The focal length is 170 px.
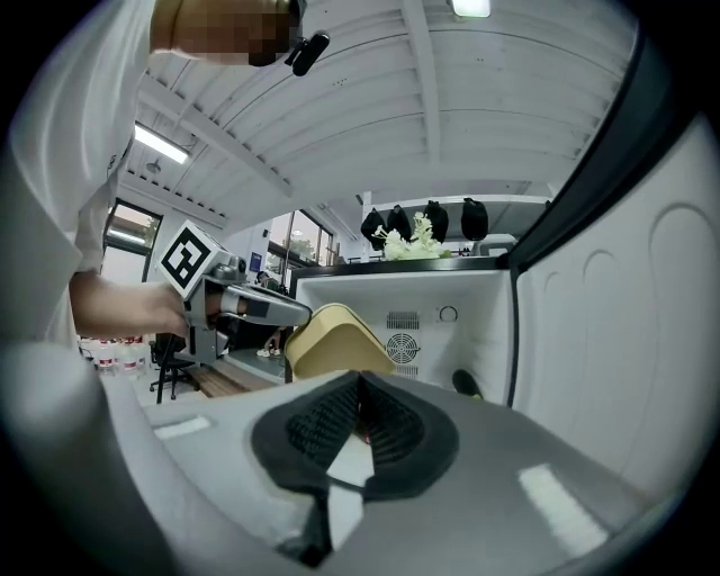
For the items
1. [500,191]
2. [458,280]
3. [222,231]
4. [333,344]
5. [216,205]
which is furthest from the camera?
[222,231]

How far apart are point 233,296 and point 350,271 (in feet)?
0.62

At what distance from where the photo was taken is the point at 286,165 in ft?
5.80

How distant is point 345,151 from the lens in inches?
63.15

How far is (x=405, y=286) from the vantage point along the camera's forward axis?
0.33 metres

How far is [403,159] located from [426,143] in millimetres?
332

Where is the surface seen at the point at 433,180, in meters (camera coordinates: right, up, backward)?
(0.840, 1.231, -1.674)

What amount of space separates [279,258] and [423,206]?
13.884ft

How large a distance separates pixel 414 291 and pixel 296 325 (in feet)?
0.91

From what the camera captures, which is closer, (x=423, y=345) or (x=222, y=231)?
(x=423, y=345)

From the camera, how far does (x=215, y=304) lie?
154mm

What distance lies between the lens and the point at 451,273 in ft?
0.79

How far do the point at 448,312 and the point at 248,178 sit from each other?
2.75 metres

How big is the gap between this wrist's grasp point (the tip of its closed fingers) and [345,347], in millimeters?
99

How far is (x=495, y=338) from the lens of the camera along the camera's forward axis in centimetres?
23.3

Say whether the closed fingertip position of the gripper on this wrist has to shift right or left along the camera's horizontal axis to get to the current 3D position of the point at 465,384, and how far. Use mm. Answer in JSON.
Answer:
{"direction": "right", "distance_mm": 228}

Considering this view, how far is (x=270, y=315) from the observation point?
17.8cm

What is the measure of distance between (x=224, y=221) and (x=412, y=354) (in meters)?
3.84

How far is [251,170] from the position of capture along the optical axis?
156.1 centimetres

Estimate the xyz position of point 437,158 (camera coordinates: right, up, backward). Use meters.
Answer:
(0.803, 1.363, -1.440)

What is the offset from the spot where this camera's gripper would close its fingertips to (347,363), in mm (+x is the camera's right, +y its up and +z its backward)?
(-11, -46, -101)

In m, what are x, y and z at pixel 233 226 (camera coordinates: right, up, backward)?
(-2.484, 1.190, -2.755)

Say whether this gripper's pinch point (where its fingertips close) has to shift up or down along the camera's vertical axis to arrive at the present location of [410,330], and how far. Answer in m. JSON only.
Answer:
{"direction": "down", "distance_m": 0.064}

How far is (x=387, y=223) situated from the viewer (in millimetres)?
967

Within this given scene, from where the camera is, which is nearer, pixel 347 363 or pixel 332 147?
pixel 347 363

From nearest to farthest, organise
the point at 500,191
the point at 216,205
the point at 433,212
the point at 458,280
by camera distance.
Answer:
the point at 458,280 < the point at 433,212 < the point at 500,191 < the point at 216,205

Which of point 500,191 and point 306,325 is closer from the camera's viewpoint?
point 306,325
